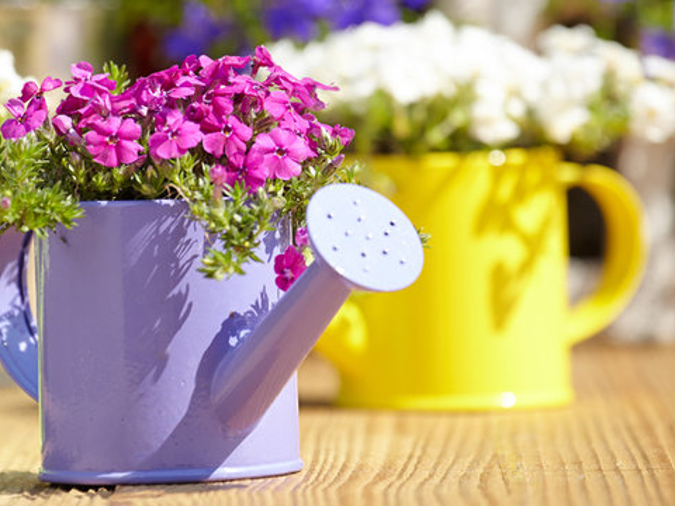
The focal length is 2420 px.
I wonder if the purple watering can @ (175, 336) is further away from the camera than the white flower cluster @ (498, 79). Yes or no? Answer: no
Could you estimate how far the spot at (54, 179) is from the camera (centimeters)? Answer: 81.2
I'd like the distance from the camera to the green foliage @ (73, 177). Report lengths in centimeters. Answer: 80.4
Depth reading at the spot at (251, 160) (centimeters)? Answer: 78.7
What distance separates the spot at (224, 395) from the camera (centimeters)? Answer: 80.1
